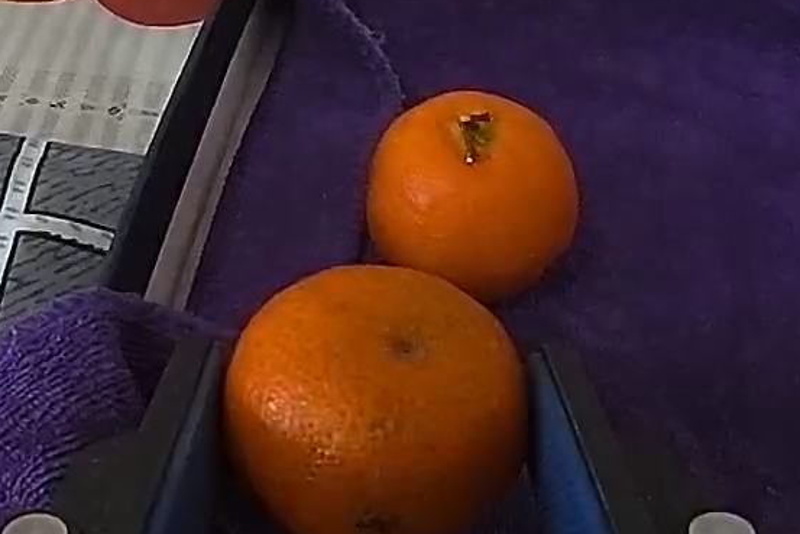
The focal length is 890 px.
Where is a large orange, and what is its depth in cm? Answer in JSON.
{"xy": [376, 391], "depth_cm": 10.0}
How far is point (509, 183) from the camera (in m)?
0.162
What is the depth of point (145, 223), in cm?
15.1
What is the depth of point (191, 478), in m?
0.091
